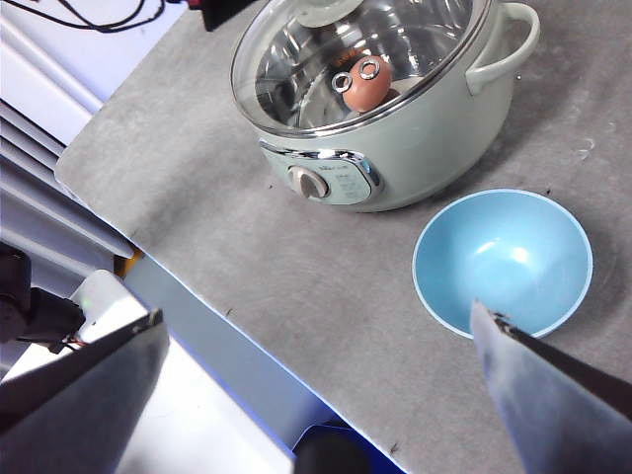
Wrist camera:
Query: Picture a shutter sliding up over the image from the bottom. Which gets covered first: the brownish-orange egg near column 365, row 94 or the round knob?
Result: the round knob
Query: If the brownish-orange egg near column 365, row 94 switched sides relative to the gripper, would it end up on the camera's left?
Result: yes
